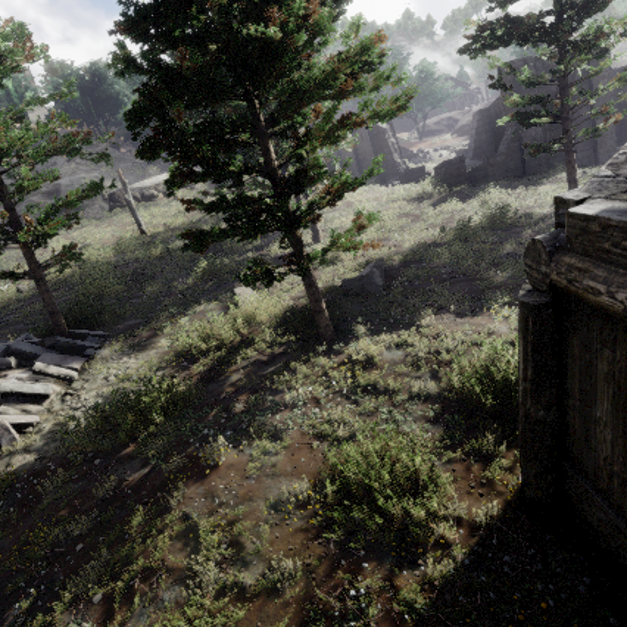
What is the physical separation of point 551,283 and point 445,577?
10.9ft

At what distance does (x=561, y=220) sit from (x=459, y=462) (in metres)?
3.72

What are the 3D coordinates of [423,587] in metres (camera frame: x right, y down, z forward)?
(1.15, 2.89, 4.91)

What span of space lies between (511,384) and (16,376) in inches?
458

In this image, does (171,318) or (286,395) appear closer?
(286,395)

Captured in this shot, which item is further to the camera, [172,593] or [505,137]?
[505,137]

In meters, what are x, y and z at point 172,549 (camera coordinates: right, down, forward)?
(-1.88, 3.17, 6.20)

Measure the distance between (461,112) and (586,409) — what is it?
61.1 meters

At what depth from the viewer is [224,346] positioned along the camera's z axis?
11.3 m

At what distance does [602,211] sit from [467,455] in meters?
4.12

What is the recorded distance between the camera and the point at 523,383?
5.37 metres

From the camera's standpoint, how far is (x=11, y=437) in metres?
9.88

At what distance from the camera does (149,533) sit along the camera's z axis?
656 cm

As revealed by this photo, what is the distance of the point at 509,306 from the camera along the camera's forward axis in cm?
1129

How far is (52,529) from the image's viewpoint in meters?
7.15

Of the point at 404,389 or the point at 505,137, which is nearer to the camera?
the point at 404,389

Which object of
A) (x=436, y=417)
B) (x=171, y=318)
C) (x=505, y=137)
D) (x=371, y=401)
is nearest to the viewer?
(x=436, y=417)

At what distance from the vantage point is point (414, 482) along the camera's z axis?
20.7ft

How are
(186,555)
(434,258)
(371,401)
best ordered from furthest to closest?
(434,258) > (371,401) > (186,555)

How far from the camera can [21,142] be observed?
41.1 ft

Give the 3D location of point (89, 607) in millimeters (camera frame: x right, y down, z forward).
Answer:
(-2857, 3741, 5863)

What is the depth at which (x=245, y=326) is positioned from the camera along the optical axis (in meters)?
12.5

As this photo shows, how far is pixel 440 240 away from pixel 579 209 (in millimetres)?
13520
